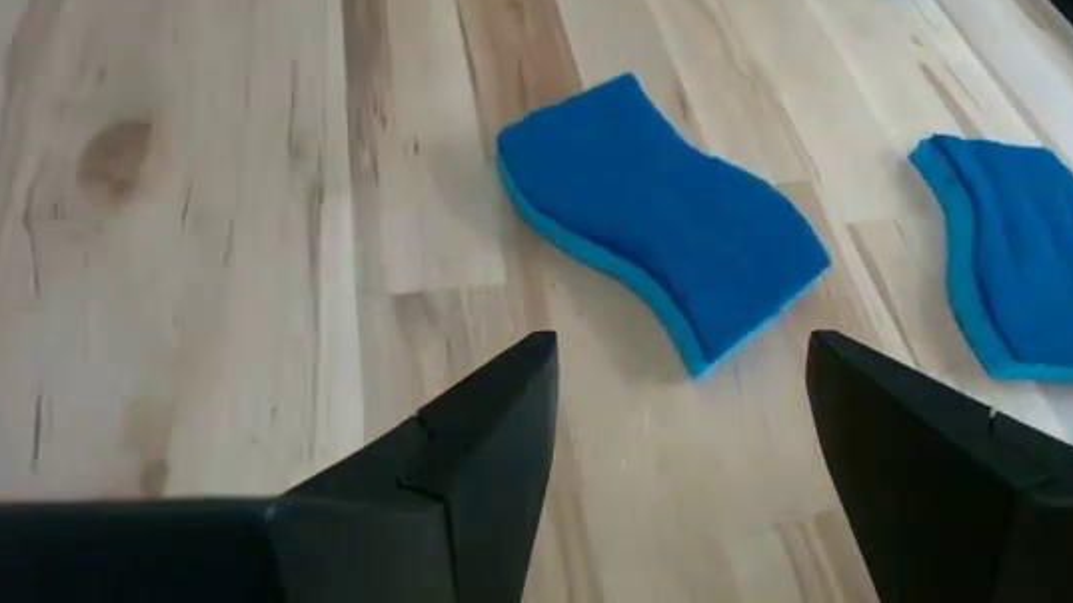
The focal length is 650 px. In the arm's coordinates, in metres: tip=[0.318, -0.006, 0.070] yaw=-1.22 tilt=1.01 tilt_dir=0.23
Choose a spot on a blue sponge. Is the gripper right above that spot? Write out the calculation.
Blue sponge: pixel (666, 216)
Where the gripper would land: (614, 489)
Gap right in the picture ≈ 0.013 m
Gap up in the picture ≈ 0.083 m
Picture right, in the arm's axes = (cos(yaw), sin(yaw)) = (cos(-1.22), sin(-1.22)) = (0.344, -0.939)
Picture up, in the arm's axes = (-sin(yaw), cos(yaw)) = (0.939, 0.344)
Move = gap right * picture right + gap up * picture up = 0.013 * (0.344, -0.939) + 0.083 * (0.939, 0.344) = (0.082, 0.016) m
New position = tip + move = (0.318, -0.006) + (0.082, 0.016) = (0.400, 0.010) m
Distance to move = sqrt(0.082^2 + 0.016^2) = 0.084 m
Lined up (within 0.02 m)? 0.084 >= 0.02, so no
